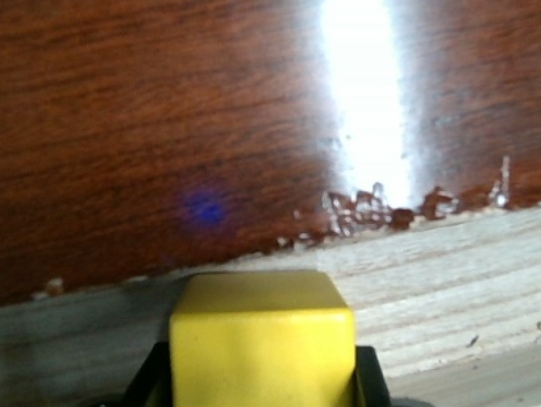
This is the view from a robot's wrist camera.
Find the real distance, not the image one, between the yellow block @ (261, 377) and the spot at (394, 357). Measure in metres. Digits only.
0.072

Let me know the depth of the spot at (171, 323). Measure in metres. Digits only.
0.141

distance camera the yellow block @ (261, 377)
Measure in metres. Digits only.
0.142

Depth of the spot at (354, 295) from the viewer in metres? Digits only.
0.191

